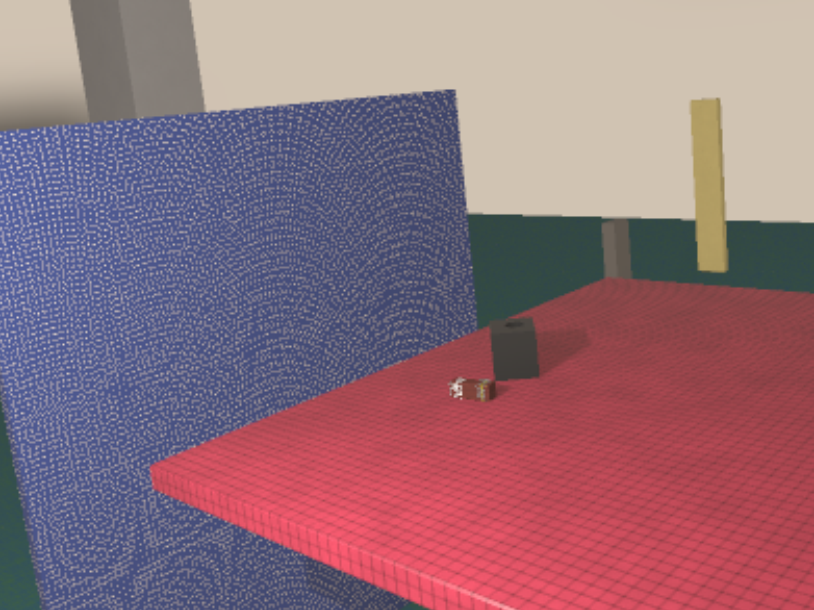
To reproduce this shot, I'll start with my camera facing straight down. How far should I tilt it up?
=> About 77°
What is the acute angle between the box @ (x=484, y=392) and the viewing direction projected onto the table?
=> About 54°
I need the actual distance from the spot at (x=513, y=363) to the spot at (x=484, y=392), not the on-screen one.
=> About 79 mm
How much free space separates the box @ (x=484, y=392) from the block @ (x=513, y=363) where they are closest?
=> About 49 mm
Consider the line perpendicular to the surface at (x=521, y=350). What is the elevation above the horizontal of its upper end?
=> About 0°
